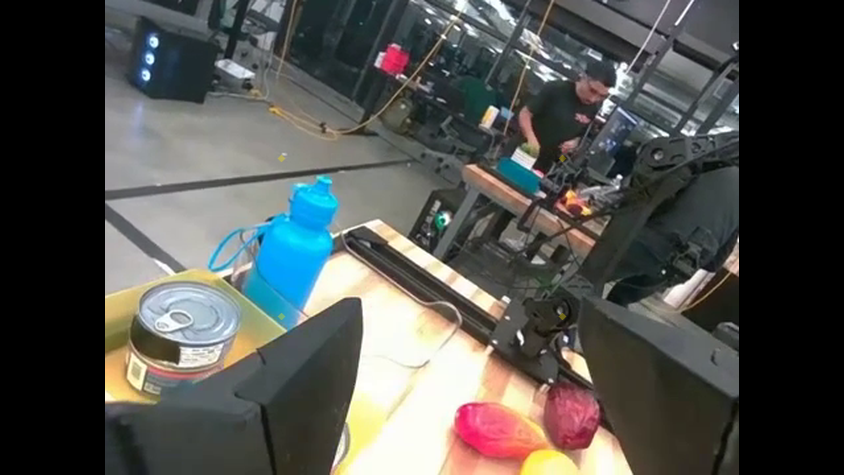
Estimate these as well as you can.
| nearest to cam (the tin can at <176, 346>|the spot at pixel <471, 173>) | tin can at <176, 346> |
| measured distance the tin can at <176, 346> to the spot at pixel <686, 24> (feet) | 15.7 |
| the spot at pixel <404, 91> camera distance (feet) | 15.9 |
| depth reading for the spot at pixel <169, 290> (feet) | 1.3 |
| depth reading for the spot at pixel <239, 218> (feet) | 7.6 |
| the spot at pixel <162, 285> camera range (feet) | 1.3 |
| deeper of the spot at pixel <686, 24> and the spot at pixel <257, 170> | spot at pixel <686, 24> |
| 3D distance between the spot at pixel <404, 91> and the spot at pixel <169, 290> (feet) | 15.6 |
